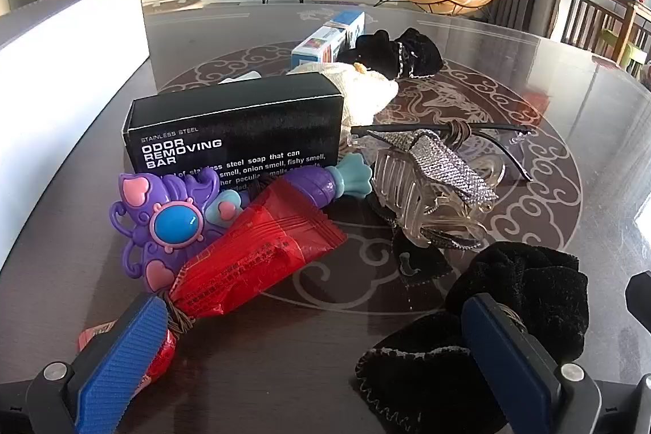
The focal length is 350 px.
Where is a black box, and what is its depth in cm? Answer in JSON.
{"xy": [236, 126], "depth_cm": 18.1}
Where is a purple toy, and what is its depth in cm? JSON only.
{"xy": [162, 223], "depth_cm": 15.9}
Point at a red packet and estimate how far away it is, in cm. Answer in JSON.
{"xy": [259, 257], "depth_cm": 14.7}
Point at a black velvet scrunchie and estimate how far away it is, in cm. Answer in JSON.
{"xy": [527, 286], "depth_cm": 13.0}
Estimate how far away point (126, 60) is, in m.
0.34
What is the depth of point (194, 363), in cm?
14.5
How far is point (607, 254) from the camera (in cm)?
19.1
